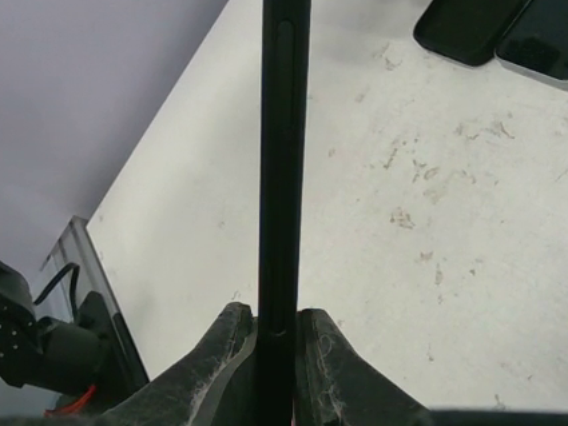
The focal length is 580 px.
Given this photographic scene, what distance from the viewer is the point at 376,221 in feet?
1.209

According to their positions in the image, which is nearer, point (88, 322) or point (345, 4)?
point (345, 4)

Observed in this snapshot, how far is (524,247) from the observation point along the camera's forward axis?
0.285 meters

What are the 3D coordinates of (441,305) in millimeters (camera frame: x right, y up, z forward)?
(84, -49, 305)

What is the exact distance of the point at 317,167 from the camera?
17.32 inches

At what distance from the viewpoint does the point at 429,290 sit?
31.4 cm

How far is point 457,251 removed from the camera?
1.027 ft

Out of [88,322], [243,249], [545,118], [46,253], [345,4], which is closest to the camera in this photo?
[545,118]

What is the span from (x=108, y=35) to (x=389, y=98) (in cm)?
45.0

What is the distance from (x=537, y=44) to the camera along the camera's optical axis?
1.080ft

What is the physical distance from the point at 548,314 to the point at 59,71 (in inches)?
25.38

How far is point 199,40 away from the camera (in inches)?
30.70

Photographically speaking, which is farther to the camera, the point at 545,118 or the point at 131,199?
the point at 131,199

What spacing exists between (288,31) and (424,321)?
237mm

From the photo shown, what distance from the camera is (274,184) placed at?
4.26 inches

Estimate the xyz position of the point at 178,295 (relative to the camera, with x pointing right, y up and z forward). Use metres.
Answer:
(-0.092, -0.073, 0.506)

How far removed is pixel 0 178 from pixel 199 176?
0.318 metres

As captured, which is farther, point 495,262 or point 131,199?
point 131,199

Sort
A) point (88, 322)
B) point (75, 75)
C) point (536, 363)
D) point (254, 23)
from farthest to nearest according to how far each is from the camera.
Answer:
point (75, 75), point (254, 23), point (88, 322), point (536, 363)

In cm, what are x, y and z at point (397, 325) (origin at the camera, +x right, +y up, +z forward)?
(6.3, -6.3, 32.0)

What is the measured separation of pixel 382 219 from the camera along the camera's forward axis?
36.5 cm

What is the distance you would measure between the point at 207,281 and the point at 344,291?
0.521ft

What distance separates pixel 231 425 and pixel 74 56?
717mm
